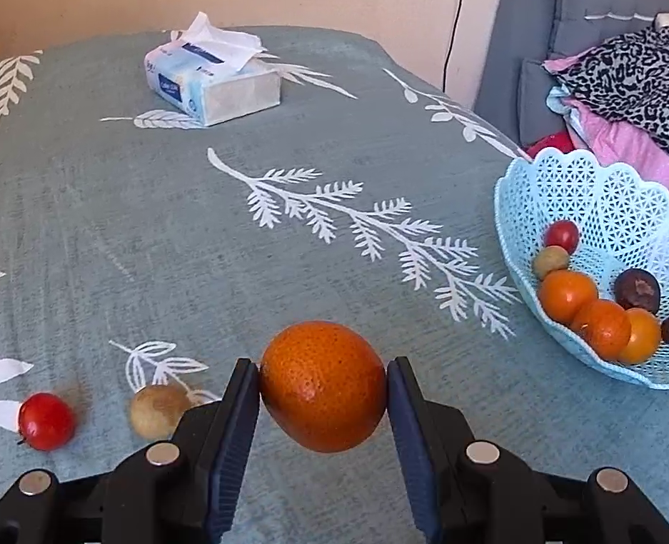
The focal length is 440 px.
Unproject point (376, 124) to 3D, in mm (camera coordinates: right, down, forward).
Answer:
(44, -150, 432)

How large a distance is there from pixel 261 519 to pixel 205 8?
47.36 inches

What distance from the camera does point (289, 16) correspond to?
1.11 m

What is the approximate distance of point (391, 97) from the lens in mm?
484

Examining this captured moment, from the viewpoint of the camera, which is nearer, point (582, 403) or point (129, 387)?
point (129, 387)

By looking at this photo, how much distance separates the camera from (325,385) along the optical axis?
109 mm

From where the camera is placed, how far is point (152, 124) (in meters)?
0.37

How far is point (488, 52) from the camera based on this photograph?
1474mm

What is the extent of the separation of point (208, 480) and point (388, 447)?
145mm

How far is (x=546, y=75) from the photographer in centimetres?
132.1

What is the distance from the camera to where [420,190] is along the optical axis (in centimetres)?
35.9

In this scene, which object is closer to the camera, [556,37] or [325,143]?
[325,143]

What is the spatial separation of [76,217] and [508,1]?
163.9cm

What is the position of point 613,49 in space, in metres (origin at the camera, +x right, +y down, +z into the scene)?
(1.041, -0.808, 1.230)

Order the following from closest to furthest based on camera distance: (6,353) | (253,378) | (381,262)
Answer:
1. (253,378)
2. (6,353)
3. (381,262)

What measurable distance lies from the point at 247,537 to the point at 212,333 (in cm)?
11.2

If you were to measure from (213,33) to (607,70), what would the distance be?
1458mm

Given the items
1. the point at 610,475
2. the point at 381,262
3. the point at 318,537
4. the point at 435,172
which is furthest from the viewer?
the point at 435,172

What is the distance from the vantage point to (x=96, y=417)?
18.4cm

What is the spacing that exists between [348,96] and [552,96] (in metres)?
1.22

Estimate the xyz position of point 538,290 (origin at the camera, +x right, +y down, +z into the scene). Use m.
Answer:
(0.139, 0.013, 0.277)

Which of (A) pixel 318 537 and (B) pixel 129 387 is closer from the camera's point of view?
(A) pixel 318 537

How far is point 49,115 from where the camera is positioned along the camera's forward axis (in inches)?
14.27
